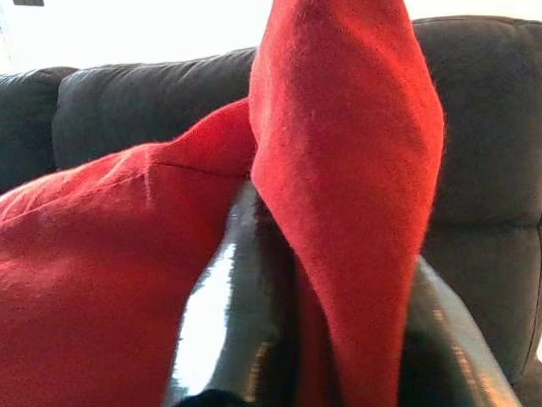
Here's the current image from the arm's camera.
direct distance the spot at column 529, row 270–the spot at column 529, row 49 (centimeters): 22
d(the spot at column 125, row 100, the spot at column 167, row 100) (centimeters): 7
deeper of the spot at column 125, row 100 and the spot at column 72, row 336: spot at column 125, row 100
farther item, the spot at column 160, row 153 vs the spot at column 529, row 270: spot at column 529, row 270
which nearer the spot at column 167, row 100 vs the spot at column 529, row 49: spot at column 529, row 49
